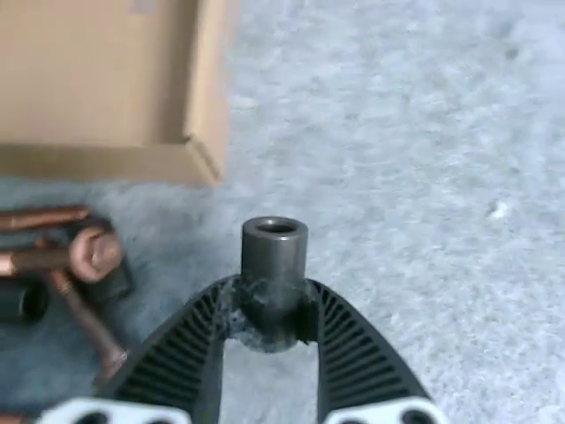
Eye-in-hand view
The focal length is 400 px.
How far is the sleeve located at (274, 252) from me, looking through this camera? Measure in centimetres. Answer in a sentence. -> The range from the camera to the sleeve located at (274, 252) is 9.9 cm.
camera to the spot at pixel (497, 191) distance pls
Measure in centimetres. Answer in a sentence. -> The spot at pixel (497, 191) appears at a camera distance of 18.7 cm.
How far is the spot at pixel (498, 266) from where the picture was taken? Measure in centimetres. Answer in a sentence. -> The depth of the spot at pixel (498, 266) is 17.9 cm.
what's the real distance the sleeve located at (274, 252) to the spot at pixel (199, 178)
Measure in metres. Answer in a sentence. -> In the real scene, the sleeve located at (274, 252) and the spot at pixel (199, 178) are separated by 0.084 m, point to point.
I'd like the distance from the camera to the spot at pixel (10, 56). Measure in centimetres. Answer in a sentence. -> The spot at pixel (10, 56) is at a depth of 19.6 cm.
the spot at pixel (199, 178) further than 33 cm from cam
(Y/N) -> N
